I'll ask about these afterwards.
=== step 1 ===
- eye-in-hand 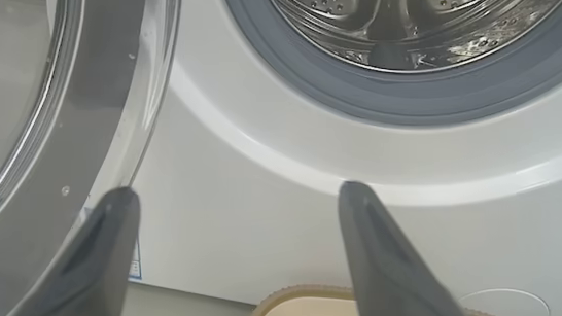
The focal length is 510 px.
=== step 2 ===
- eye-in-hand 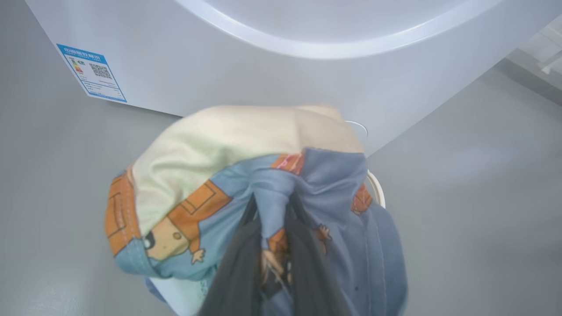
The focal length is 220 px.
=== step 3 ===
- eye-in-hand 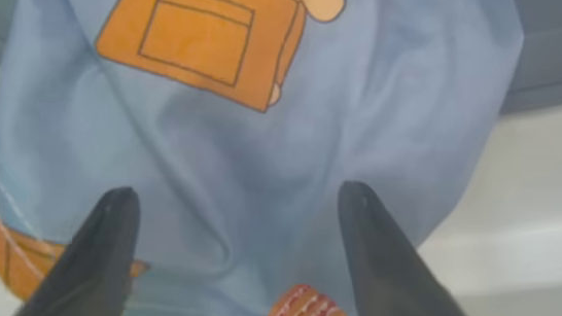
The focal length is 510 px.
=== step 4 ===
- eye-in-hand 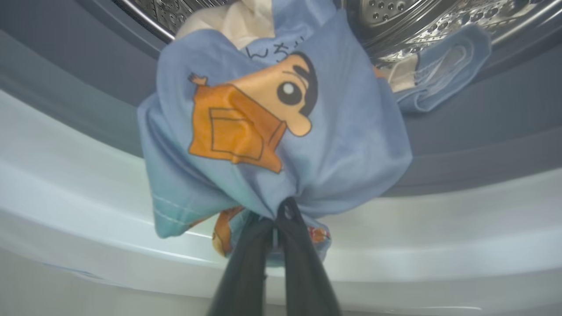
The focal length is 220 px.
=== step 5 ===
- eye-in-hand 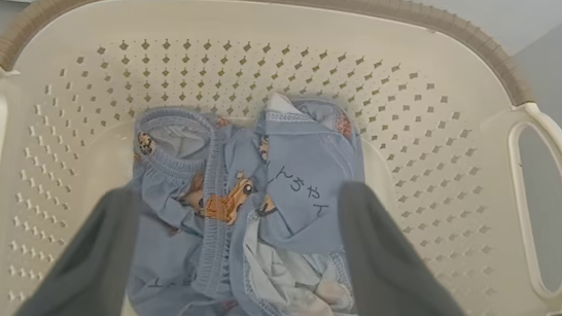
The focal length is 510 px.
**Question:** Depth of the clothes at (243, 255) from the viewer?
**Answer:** 315mm

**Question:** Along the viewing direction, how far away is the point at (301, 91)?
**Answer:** 348mm

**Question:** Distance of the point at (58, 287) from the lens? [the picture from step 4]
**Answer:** 297mm

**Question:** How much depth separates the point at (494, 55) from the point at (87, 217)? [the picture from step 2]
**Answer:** 57mm

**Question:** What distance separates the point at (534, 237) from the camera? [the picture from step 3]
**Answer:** 159mm

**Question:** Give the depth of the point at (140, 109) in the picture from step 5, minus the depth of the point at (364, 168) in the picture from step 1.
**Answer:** -128mm

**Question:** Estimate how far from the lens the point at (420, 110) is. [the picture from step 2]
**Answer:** 345mm

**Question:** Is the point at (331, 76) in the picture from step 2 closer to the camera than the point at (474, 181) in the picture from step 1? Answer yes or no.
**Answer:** yes

